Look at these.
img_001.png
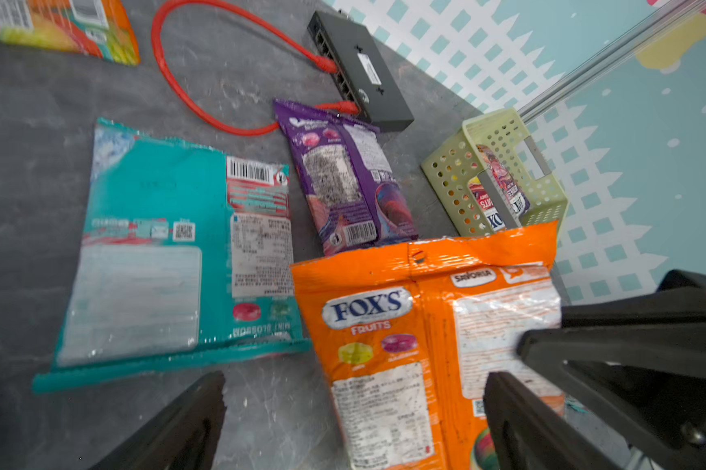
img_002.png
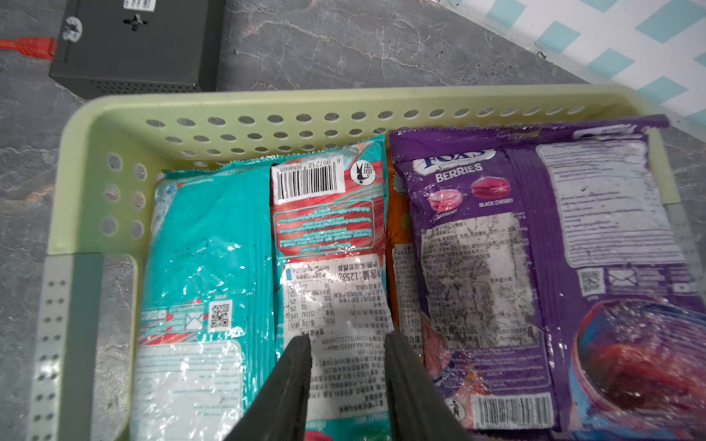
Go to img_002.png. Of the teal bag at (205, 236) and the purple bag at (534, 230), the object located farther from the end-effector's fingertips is the purple bag.
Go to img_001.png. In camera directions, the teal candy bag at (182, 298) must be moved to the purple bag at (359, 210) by 0.11 m to the right, 0.06 m up and 0.10 m forward.
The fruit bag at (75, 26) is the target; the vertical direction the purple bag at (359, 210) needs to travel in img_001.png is up.
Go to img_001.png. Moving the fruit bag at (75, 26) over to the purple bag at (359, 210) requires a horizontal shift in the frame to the right.
